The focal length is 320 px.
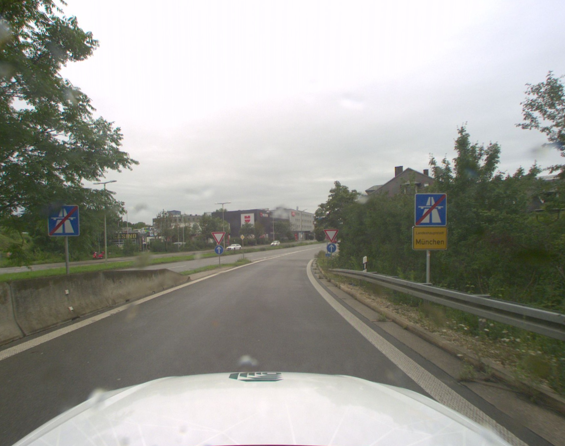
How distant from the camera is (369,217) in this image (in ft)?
57.4

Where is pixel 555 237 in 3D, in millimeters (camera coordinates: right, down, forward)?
(6027, 364, 7795)

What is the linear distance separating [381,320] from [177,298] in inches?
238

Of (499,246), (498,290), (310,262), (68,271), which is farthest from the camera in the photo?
(310,262)

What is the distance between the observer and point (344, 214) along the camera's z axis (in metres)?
22.2

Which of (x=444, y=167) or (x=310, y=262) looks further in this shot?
(x=310, y=262)

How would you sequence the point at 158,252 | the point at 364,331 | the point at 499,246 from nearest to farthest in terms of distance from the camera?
the point at 364,331 → the point at 499,246 → the point at 158,252

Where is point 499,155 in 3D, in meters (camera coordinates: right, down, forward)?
(6.71, -2.02, 10.99)

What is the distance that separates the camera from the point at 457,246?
10.4 meters

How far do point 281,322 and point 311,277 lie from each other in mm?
10639

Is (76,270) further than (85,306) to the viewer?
Yes

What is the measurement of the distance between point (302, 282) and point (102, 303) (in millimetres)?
9380

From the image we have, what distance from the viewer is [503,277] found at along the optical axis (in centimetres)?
886

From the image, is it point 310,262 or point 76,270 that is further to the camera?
point 310,262

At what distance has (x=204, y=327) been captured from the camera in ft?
20.2

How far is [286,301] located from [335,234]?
16.3 metres

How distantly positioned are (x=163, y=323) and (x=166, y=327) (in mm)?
472

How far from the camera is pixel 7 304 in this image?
5031mm

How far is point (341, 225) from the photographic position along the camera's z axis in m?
24.0

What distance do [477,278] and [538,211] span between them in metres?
2.27

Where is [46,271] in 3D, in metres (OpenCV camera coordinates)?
(-19.08, 3.80, 23.63)

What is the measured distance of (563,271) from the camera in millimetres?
7117

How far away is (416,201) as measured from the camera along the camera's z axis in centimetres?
873
